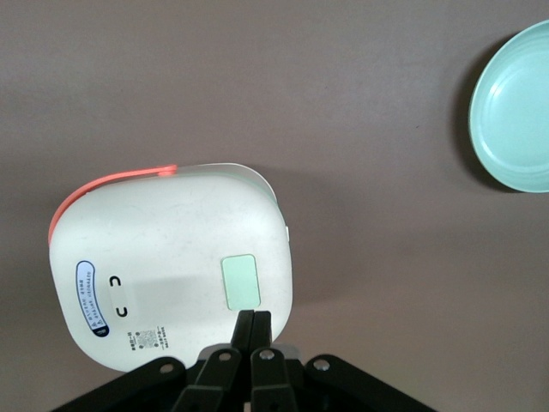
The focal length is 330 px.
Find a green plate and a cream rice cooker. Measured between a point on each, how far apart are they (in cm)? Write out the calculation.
Green plate: pixel (515, 107), depth ≈ 39.9 cm
Cream rice cooker: pixel (163, 275), depth ≈ 24.3 cm
Difference in the image plane ≈ 41.2 cm
Depth difference = 39.9 - 24.3 = 15.6 cm
Straight-line distance = √(difference in the image plane² + depth difference²) = √(41.2² + 15.6²) = 44.1 cm
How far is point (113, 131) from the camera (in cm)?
39.4
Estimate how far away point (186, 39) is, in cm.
37.7
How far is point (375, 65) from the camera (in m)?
0.391
